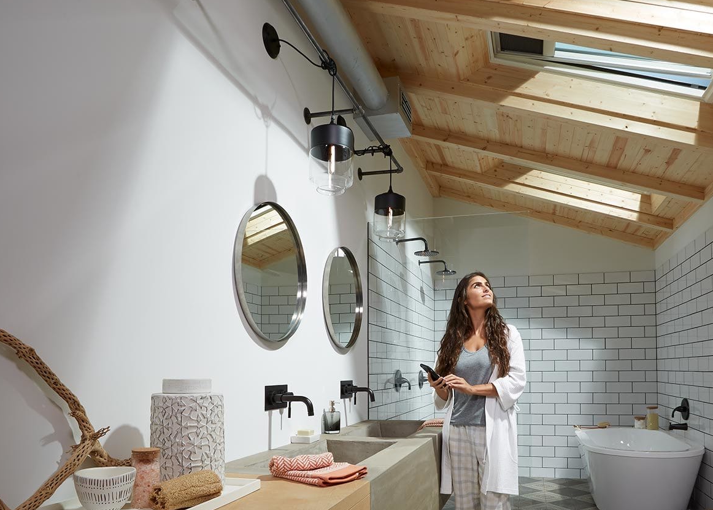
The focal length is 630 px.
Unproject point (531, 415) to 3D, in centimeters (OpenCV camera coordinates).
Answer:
(109, 99, 381)

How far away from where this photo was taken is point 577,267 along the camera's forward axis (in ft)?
14.1

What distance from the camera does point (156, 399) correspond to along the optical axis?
5.46 feet

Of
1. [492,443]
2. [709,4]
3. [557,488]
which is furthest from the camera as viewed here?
[557,488]

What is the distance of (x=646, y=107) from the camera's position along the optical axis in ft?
12.0

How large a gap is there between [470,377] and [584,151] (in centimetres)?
193

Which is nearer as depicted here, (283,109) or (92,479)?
(92,479)

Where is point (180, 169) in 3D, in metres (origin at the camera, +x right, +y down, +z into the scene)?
(-0.57, -0.28, 2.12)

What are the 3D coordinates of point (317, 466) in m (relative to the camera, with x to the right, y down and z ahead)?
(-0.12, 0.67, 2.02)

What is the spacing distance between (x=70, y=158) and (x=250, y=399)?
4.12 ft

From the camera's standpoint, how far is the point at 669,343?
5212mm

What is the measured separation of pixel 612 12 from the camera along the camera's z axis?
2.80 m

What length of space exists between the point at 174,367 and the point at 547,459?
274cm

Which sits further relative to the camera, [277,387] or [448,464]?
[448,464]

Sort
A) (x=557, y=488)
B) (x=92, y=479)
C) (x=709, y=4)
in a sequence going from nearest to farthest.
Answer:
1. (x=92, y=479)
2. (x=709, y=4)
3. (x=557, y=488)

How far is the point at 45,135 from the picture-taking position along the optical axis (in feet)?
5.08

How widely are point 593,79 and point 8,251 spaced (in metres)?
3.32

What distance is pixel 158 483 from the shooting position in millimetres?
1545

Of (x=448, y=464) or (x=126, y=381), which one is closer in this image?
(x=126, y=381)

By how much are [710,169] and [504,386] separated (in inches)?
87.9

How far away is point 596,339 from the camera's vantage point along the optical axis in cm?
432

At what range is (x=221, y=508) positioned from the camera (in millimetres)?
1583

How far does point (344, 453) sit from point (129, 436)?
128 cm
